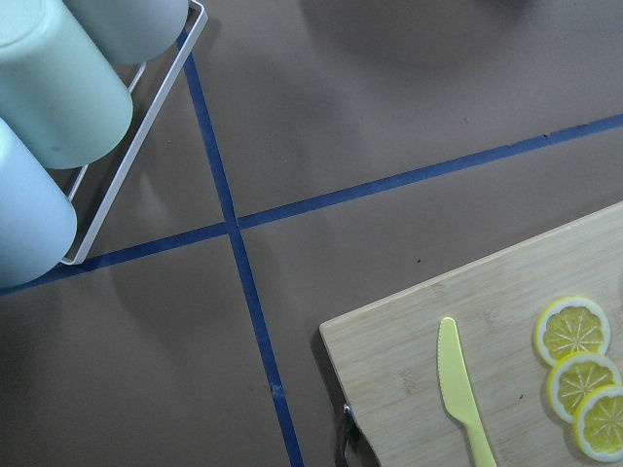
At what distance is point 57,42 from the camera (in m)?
0.217

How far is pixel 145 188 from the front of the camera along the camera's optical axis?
1.181 ft

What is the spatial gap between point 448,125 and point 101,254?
11.64 inches

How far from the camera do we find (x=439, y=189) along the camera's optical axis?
1.199ft

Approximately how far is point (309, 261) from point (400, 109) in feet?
0.472

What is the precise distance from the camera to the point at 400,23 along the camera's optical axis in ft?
1.221

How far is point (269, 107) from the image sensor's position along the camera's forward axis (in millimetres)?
366

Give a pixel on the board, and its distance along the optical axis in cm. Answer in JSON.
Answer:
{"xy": [486, 369], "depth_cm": 34.5}

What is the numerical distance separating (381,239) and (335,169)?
0.221 ft

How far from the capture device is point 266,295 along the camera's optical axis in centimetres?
35.8

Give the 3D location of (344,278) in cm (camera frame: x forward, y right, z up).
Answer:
(36.0, 2.6, -3.4)

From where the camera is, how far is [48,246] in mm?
253

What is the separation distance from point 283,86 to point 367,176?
3.94 inches

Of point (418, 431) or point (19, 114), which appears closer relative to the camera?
point (19, 114)

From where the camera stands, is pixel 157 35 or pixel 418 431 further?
pixel 418 431

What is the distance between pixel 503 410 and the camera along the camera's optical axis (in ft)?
1.128

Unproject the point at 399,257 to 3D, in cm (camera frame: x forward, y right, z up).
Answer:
(36.1, 7.0, -1.7)

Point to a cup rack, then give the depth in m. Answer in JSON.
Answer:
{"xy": [123, 167], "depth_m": 0.351}

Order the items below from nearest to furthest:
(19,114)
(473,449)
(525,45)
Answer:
(19,114) → (473,449) → (525,45)
